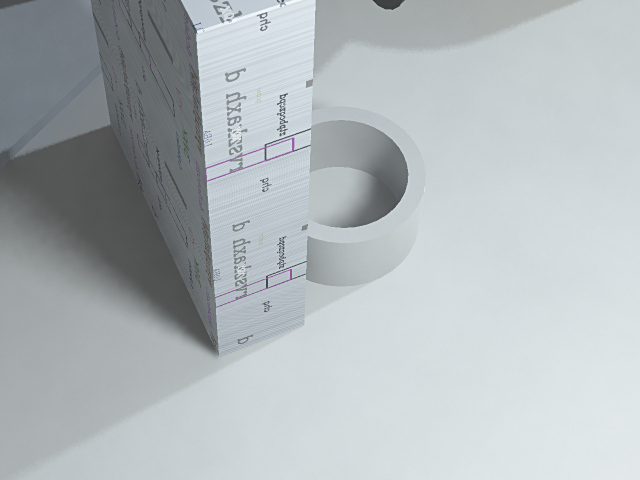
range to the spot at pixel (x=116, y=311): 833 mm
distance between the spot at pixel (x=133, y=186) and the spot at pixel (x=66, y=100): 77 mm
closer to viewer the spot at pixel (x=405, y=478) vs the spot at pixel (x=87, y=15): the spot at pixel (x=405, y=478)
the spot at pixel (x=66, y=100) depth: 907 mm
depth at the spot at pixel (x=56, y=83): 908 mm
